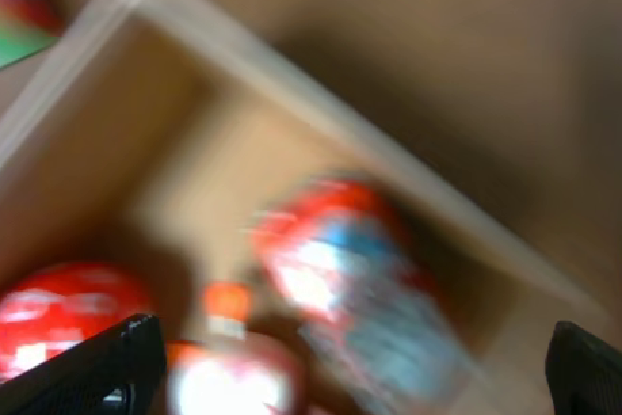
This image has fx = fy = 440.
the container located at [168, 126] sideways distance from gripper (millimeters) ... left by 96
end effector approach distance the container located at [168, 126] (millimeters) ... 150
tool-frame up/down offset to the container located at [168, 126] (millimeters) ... up by 7
